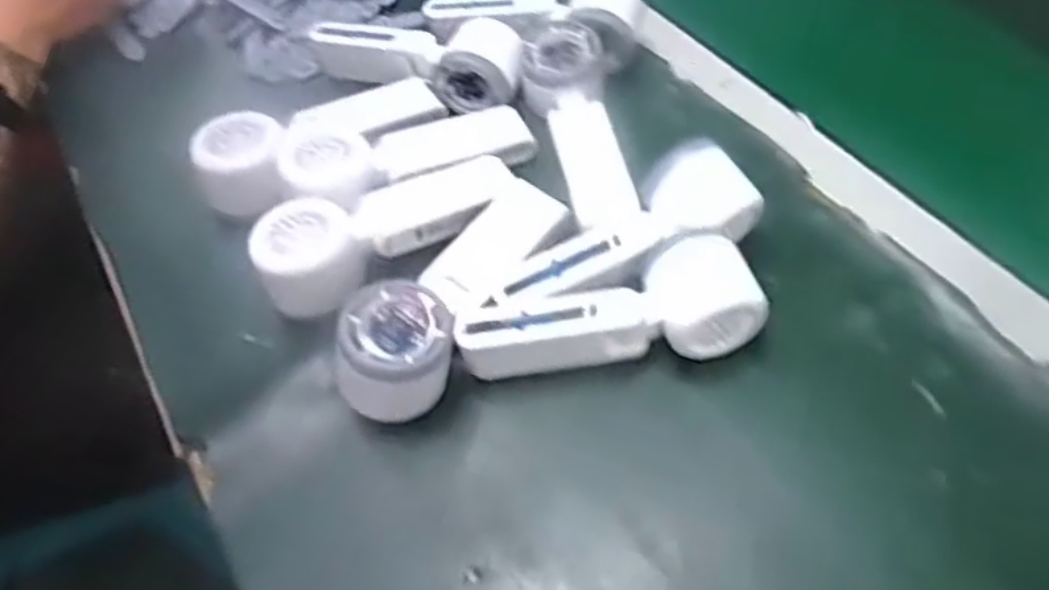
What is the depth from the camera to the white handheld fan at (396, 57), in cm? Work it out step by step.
Edges: (314, 57), (522, 50)
True size parallel to the image plane ≈ 15.7 cm
Size in pixels = sqrt((522 - 314)^2 + (57 - 50)^2) = 208 px
Focal length ≈ 820 px
Distance = focal length * true size / size in pixels = 820 * 15.7 / 208 = 61.9 cm
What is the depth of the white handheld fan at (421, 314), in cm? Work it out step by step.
Edges: (521, 179), (357, 414)
True size parallel to the image plane ≈ 16.4 cm
Size in pixels = sqrt((521 - 357)^2 + (414 - 179)^2) = 287 px
Distance = focal length * true size / size in pixels = 820 * 16.4 / 287 = 46.9 cm
